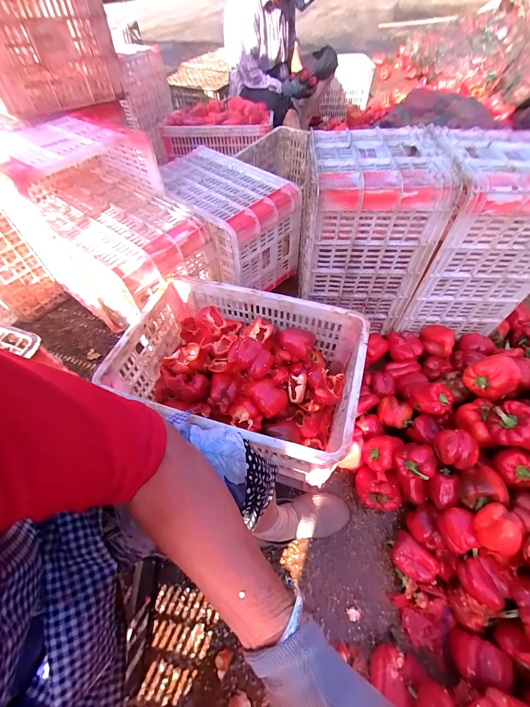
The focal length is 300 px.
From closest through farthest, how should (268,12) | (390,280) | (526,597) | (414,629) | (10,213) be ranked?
(526,597) → (414,629) → (390,280) → (10,213) → (268,12)

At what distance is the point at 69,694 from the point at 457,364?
0.986m

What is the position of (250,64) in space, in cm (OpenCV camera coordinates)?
(-6.8, -133.7, 137.3)

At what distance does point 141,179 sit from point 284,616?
3.692 feet

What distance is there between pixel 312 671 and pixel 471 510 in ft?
1.785

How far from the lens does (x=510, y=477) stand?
58.1 centimetres

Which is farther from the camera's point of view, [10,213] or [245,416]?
[10,213]

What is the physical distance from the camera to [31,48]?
32.59 inches

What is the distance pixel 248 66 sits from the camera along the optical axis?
1382 mm

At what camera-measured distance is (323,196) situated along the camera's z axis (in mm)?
621

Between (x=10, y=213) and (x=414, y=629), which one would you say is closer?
(x=414, y=629)

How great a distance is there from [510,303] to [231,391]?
0.800 meters

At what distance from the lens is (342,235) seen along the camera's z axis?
689 millimetres

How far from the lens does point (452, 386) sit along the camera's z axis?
767mm

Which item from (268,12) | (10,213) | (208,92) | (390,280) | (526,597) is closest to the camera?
(526,597)

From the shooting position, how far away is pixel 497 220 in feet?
2.060

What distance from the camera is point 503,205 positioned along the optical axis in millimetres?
600

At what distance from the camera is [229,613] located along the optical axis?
23.5 cm

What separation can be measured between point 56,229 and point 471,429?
1157 millimetres

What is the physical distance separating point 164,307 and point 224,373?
252 millimetres

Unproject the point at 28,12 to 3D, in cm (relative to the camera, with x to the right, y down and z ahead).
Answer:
(-58.9, -84.8, 73.7)

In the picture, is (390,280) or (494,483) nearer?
(494,483)

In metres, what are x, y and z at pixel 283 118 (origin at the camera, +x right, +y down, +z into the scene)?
(0.088, -1.130, 1.425)
